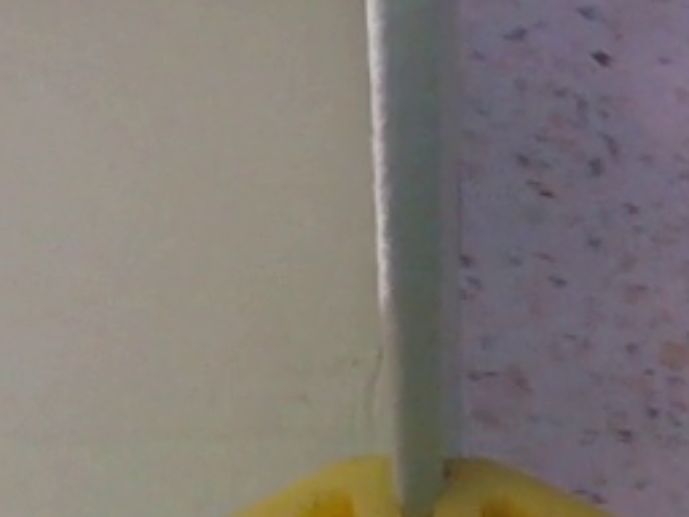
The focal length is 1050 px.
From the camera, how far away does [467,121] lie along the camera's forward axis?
0.539 ft

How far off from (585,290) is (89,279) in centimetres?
7.3

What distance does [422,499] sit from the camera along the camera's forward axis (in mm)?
84

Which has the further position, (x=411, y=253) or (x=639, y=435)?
(x=639, y=435)

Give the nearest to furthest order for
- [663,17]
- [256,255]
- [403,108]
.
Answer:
[403,108] < [256,255] < [663,17]

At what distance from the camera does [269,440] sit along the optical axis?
0.420ft

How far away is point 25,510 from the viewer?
13.3cm

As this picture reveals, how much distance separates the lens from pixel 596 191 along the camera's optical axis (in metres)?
0.157

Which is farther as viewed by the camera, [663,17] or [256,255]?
[663,17]

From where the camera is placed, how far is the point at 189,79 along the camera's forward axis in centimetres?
12.6

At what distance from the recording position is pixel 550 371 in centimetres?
16.1

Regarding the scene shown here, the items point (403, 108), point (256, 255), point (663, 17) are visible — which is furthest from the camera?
point (663, 17)

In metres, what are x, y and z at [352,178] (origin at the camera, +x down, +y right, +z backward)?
(-0.010, 0.001, -0.123)

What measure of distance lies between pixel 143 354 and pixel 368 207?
3.2cm

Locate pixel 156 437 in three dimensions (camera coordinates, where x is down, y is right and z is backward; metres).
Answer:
(0.021, -0.022, -0.130)

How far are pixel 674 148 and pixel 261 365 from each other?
0.230 feet

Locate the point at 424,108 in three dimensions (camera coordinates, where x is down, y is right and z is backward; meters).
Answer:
(-0.012, 0.006, -0.080)

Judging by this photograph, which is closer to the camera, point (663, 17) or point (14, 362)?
point (14, 362)

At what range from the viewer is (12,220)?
0.426ft

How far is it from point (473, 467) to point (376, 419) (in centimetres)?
3.7

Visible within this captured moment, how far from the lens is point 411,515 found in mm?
82
